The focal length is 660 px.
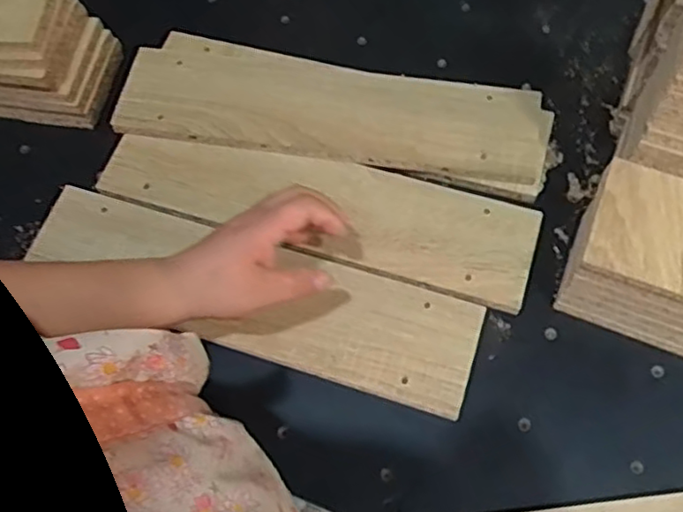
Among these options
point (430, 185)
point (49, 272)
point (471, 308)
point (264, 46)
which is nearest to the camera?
point (49, 272)

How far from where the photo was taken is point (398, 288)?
537mm

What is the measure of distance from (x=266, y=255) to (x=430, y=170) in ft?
0.644

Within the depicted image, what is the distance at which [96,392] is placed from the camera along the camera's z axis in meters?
0.306

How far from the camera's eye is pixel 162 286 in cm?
44.6

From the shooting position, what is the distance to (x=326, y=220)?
469mm

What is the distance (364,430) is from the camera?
0.500 metres

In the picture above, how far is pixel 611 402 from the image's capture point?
50.4 cm

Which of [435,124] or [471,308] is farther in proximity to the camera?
[435,124]

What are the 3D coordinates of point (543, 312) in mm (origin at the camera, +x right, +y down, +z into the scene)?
(162, 46, 534)

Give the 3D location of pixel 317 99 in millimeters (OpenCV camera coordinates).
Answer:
(-23, -146, 619)

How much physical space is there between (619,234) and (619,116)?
17.3 centimetres

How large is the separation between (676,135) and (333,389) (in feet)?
1.001

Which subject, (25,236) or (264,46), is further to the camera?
(264,46)

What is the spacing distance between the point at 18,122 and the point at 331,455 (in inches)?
17.25

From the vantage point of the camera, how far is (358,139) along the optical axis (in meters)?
0.593

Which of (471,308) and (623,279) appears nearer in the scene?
(623,279)

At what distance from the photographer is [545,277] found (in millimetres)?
542

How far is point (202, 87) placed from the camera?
2.067ft

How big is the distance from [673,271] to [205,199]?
1.230ft

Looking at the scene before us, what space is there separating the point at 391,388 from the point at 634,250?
20.1cm

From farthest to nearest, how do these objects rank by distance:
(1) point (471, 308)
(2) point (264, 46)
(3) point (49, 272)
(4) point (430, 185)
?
(2) point (264, 46) → (4) point (430, 185) → (1) point (471, 308) → (3) point (49, 272)

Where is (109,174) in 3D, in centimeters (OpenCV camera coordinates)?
(-20.9, -7.4, 59.8)
